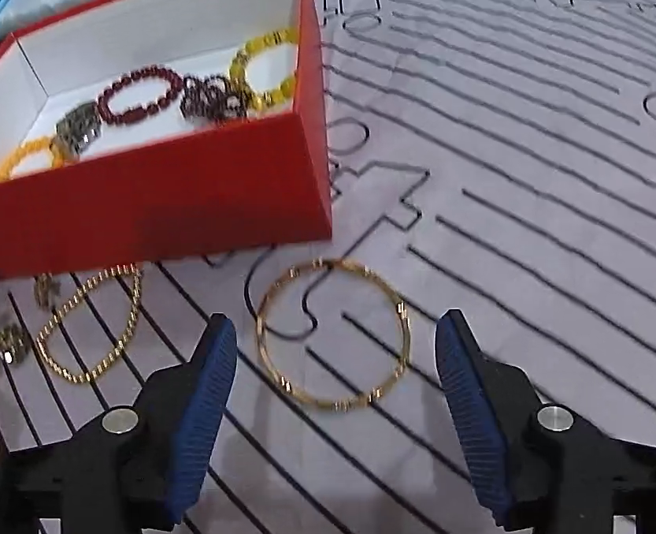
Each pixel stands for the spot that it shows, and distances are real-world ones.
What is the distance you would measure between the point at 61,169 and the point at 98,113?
0.513 feet

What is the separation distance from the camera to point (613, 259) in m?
0.17

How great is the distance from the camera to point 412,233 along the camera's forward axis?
0.645 ft

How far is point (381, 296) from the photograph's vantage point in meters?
0.18

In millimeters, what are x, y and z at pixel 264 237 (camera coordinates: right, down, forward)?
(-26, -12, 199)

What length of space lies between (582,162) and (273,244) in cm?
14.4

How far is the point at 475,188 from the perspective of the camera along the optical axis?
20.3 centimetres

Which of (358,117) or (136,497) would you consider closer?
(136,497)

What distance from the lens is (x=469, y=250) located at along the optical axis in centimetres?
18.7

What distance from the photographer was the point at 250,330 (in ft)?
0.61

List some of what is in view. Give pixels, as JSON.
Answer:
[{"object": "gold bangle", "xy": [333, 334]}, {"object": "chain bracelet", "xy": [91, 326]}]

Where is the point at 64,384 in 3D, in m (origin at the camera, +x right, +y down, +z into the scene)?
(-0.113, 0.054, 0.185)

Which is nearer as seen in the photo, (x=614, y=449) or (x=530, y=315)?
(x=614, y=449)

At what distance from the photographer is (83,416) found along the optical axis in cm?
17.5

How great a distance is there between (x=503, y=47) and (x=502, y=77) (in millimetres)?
33

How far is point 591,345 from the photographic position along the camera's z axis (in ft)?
0.50

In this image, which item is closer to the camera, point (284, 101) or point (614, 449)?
point (614, 449)

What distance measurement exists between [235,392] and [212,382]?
0.07 m
